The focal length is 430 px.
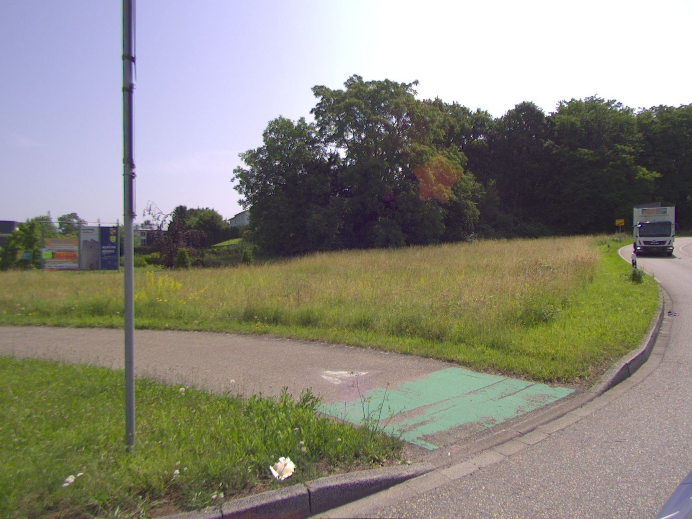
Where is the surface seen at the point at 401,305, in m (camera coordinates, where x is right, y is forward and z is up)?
(1.15, 8.78, -0.91)

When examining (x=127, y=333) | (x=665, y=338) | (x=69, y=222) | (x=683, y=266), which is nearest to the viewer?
(x=665, y=338)

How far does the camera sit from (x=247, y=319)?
9.49 m

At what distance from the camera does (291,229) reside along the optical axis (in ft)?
154

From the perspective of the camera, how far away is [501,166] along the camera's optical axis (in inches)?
2674

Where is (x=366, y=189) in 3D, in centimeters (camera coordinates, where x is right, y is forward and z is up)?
(213, 4404, 691)

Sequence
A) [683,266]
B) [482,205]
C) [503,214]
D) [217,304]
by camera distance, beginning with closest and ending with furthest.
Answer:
[217,304] < [683,266] < [482,205] < [503,214]

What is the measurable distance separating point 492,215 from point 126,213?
67.0m

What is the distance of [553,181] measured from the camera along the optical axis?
226ft

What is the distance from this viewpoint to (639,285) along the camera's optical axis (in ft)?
41.4

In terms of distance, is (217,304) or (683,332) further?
(217,304)

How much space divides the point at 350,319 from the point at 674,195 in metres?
79.0

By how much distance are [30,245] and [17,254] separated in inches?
62.8

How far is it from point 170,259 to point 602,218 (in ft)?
200

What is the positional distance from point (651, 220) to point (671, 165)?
48803 mm

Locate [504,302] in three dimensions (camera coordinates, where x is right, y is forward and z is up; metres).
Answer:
(2.98, 7.97, -0.77)

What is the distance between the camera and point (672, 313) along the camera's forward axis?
30.6 feet

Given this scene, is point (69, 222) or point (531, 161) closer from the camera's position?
point (69, 222)

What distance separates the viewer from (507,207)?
66626mm

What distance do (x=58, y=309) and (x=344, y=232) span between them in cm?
3952

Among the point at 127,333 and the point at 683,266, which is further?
the point at 683,266

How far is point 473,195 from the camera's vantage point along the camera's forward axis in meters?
60.8

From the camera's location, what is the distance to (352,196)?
47692 millimetres
